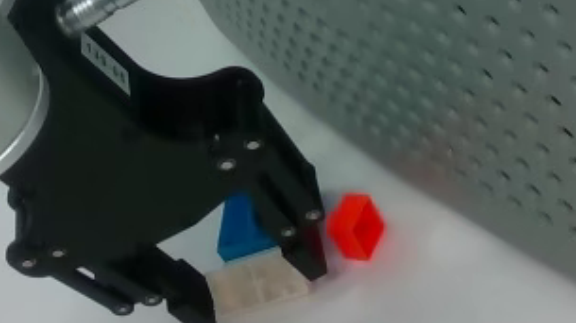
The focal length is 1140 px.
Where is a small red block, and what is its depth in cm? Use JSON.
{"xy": [355, 221], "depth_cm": 36.2}
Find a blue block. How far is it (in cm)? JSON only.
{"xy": [242, 227], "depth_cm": 39.0}
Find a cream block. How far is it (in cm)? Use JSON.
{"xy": [263, 293], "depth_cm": 37.1}
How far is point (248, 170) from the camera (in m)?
0.311
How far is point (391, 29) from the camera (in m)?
0.293
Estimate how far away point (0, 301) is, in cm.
43.9
